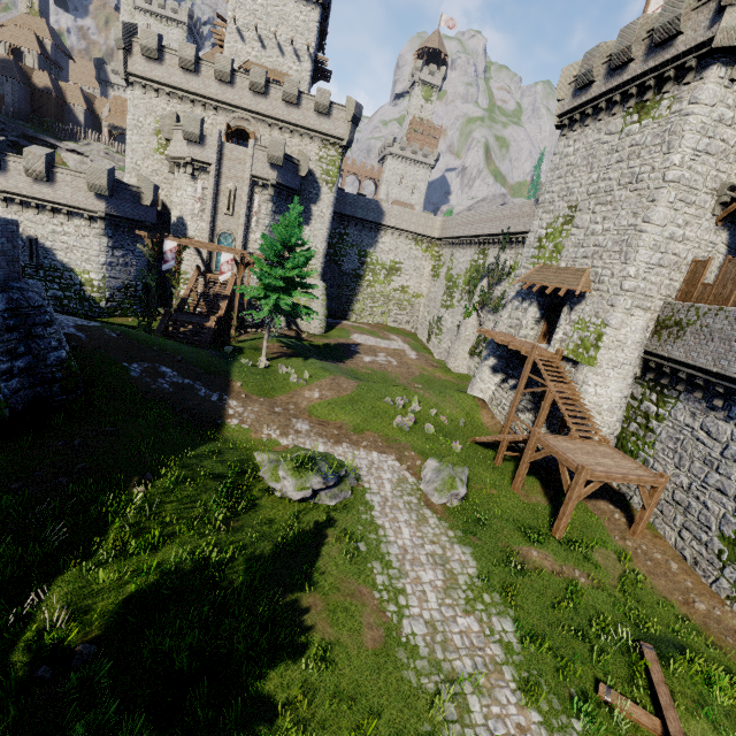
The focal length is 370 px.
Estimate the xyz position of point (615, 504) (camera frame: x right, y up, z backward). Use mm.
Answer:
(11838, -6509, -17578)

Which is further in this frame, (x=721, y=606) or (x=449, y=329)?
(x=449, y=329)

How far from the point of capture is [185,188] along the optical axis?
33312mm

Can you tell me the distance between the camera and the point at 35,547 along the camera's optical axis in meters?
8.29

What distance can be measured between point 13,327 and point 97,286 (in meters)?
22.4

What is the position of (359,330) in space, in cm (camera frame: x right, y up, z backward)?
(-105, 455, -4478)

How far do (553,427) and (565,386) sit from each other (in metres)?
2.50

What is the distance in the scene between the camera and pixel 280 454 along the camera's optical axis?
1582cm

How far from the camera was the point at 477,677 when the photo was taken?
29.7 ft

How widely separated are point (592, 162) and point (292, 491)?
23919 millimetres

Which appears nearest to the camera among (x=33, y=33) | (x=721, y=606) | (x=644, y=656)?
(x=644, y=656)

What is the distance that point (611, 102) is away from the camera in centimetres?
2053

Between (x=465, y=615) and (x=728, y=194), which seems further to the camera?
(x=728, y=194)

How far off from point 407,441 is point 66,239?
30.9 metres

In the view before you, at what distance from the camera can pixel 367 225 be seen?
4794cm

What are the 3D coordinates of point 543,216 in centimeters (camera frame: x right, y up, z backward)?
(1178, 1016, -2472)

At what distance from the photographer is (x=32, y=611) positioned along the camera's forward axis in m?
7.28

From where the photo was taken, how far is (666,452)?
16781 millimetres

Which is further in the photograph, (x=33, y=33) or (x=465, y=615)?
(x=33, y=33)

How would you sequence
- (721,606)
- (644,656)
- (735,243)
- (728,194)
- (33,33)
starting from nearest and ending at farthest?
(644,656)
(721,606)
(728,194)
(735,243)
(33,33)

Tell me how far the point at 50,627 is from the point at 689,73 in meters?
28.8

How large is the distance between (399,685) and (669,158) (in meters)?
22.8

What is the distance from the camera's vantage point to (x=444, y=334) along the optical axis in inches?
1726
